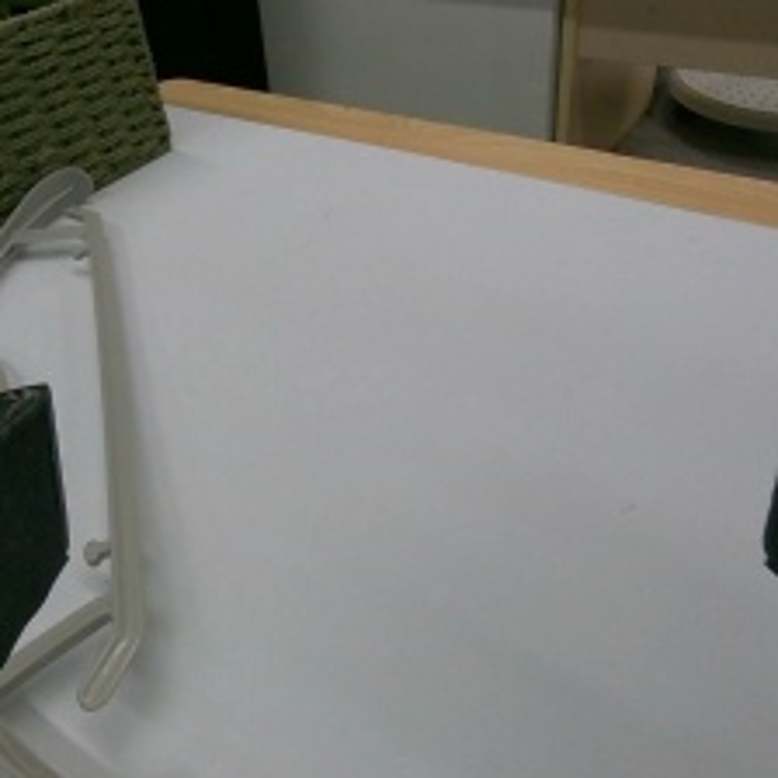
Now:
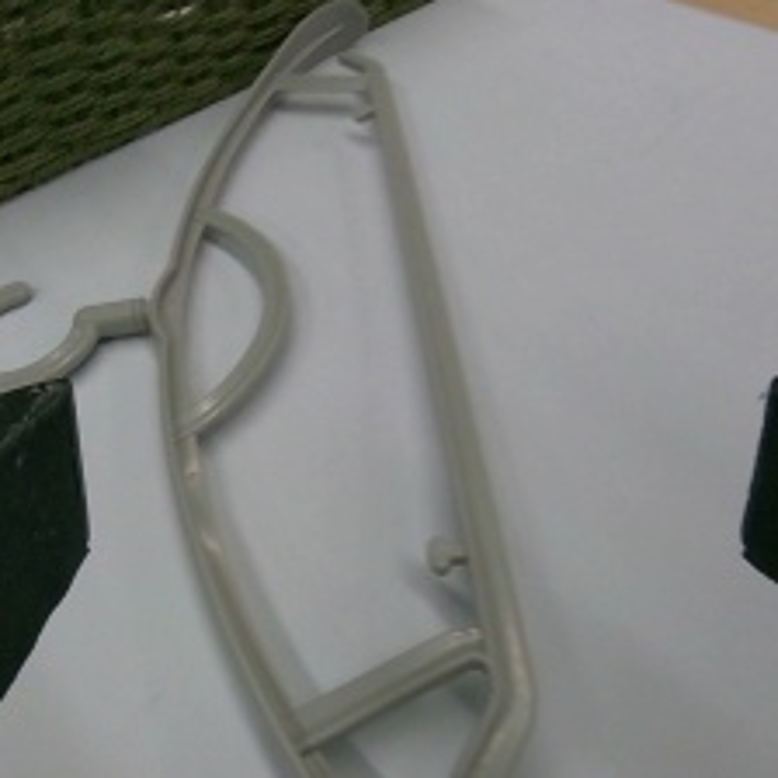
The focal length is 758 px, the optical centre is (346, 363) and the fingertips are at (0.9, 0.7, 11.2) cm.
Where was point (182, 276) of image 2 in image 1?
out of view
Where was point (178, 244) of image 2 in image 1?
out of view
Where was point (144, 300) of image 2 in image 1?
out of view
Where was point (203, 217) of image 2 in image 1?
out of view
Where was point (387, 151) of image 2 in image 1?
[97, 279]
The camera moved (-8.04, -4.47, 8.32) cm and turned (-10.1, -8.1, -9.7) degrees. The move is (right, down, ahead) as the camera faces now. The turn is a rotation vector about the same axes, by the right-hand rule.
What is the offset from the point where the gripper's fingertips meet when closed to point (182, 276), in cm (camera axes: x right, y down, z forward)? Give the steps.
In image 1: out of view, so can't triangulate
Depth ≈ 29.5 cm
Right of the camera = (x - centre x) × depth / focal length = (182 - 346) × 29.5 / 758 = -6.4 cm
Down from the camera = (y - centre y) × depth / focal length = (276 - 363) × 29.5 / 758 = -3.4 cm
From the fingertips = (right, down, depth) - fingertips = (-6.4, -3.4, 29.5) - (0.9, 0.7, 11.2) = (-7.3, -4.1, 18.3) cm
If I closed now, would that point be between the fingertips? no
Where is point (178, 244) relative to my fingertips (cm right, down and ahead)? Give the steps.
In image 1: out of view, so can't triangulate
Depth ≈ 30.2 cm
Right of the camera = (x - centre x) × depth / focal length = (178 - 346) × 30.2 / 758 = -6.7 cm
Down from the camera = (y - centre y) × depth / focal length = (244 - 363) × 30.2 / 758 = -4.7 cm
From the fingertips = (right, down, depth) - fingertips = (-6.7, -4.7, 30.2) - (0.9, 0.7, 11.2) = (-7.6, -5.4, 19.0) cm
If I closed now, would that point be between the fingertips? no
